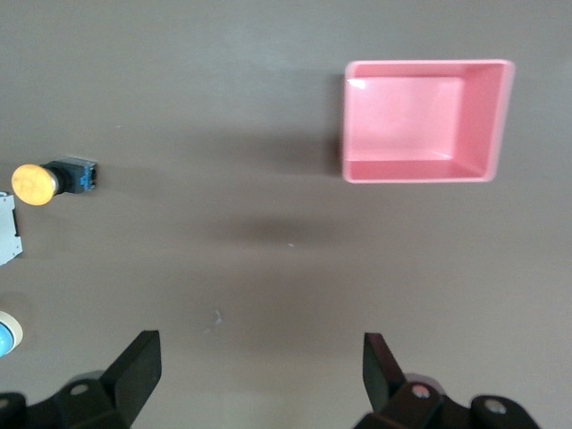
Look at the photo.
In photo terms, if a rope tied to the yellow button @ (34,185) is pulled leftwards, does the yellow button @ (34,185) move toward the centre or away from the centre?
away from the centre
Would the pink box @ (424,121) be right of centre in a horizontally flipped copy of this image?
no
